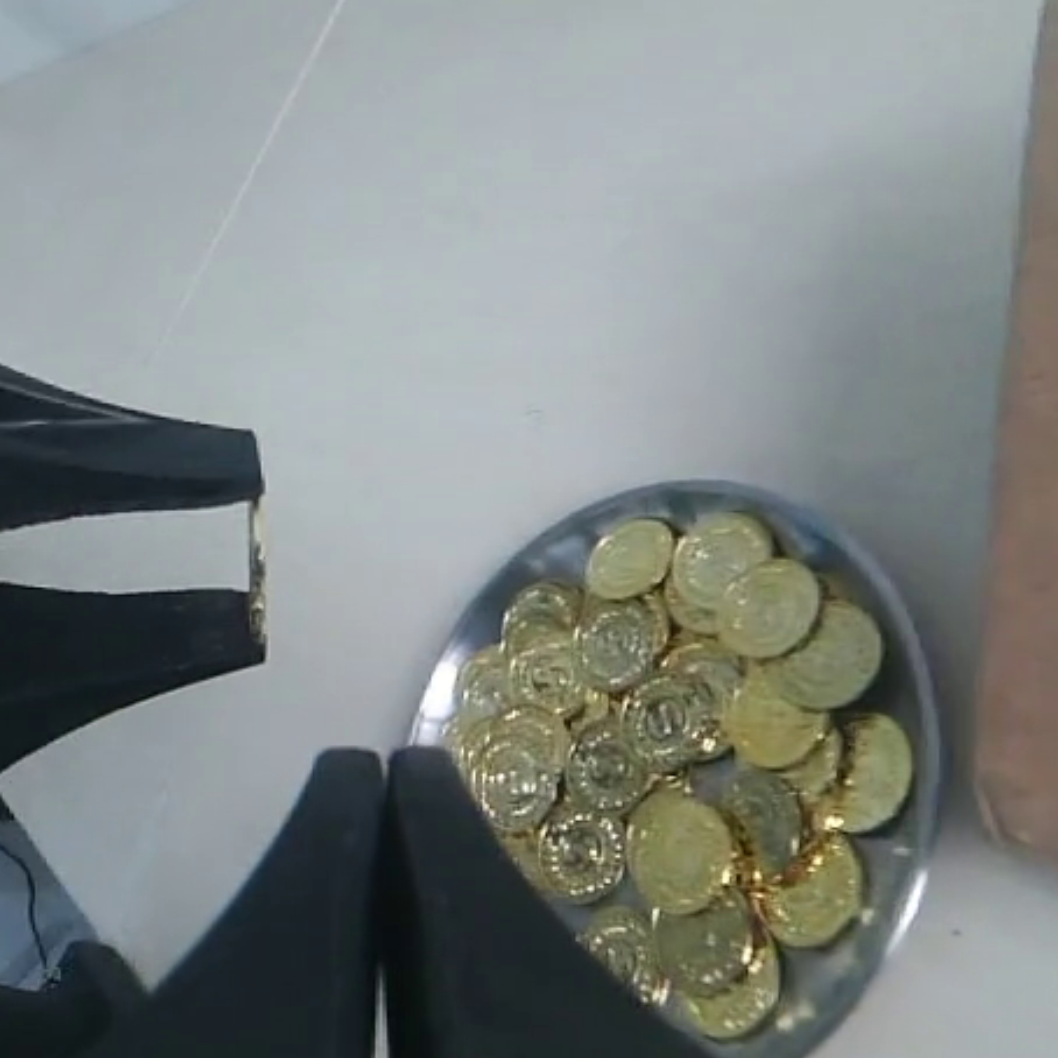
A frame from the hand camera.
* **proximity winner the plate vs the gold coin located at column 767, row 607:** the plate
